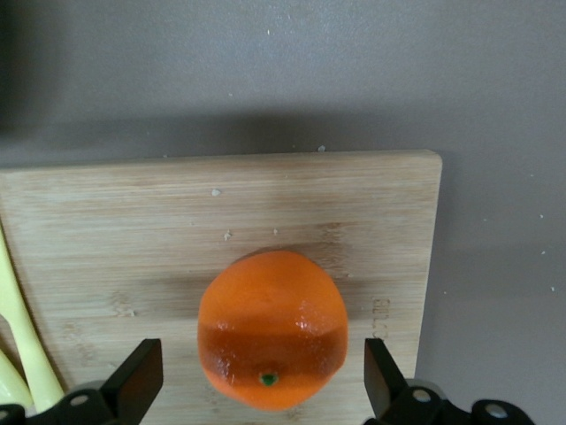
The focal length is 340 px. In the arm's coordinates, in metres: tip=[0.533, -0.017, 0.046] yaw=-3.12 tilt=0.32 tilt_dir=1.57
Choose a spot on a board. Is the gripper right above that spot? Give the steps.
Board: at (118, 245)
Going straight down, the gripper lands at: (264, 346)
Error right in the image ≈ -0.080 m
Error up in the image ≈ 0.036 m
Image right, in the arm's axes = (cos(yaw), sin(yaw)) = (cos(-3.12), sin(-3.12)) = (-1.000, -0.022)
Image up, in the arm's axes = (-sin(yaw), cos(yaw)) = (0.022, -1.000)
Move = error right × image right + error up × image up = -0.080 × (-1.000, -0.022) + 0.036 × (0.022, -1.000) = (0.081, -0.034) m
Goal = tip + move = (0.533, -0.017) + (0.081, -0.034) = (0.614, -0.051) m
Distance to move = √(0.081² + (-0.034)²) = 0.088 m
Lined up (within 0.02 m)? 0.088 ≥ 0.02, so no
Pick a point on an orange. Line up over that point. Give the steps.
Orange: at (274, 318)
Going straight down, the gripper lands at: (264, 346)
Error right in the image ≈ 0.006 m
Error up in the image ≈ 0.026 m
Image right, in the arm's axes = (cos(yaw), sin(yaw)) = (cos(-3.12), sin(-3.12)) = (-1.000, -0.022)
Image up, in the arm's axes = (-sin(yaw), cos(yaw)) = (0.022, -1.000)
Move = error right × image right + error up × image up = 0.006 × (-1.000, -0.022) + 0.026 × (0.022, -1.000) = (-0.005, -0.026) m
Goal = tip + move = (0.533, -0.017) + (-0.005, -0.026) = (0.528, -0.043) m
Distance to move = √((-0.005)² + (-0.026)²) = 0.026 m
Already lined up (within 0.02 m)? 0.026 ≥ 0.02, so no
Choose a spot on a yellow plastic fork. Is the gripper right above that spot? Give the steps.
Yellow plastic fork: at (46, 390)
Going straight down, the gripper lands at: (264, 346)
Error right in the image ≈ -0.144 m
Error up in the image ≈ -0.063 m
Image right, in the arm's axes = (cos(yaw), sin(yaw)) = (cos(-3.12), sin(-3.12)) = (-1.000, -0.022)
Image up, in the arm's axes = (-sin(yaw), cos(yaw)) = (0.022, -1.000)
Move = error right × image right + error up × image up = -0.144 × (-1.000, -0.022) + (-0.063) × (0.022, -1.000) = (0.143, 0.066) m
Goal = tip + move = (0.533, -0.017) + (0.143, 0.066) = (0.676, 0.049) m
Distance to move = √(0.143² + 0.066²) = 0.157 m
Lined up (within 0.02 m)? 0.157 ≥ 0.02, so no
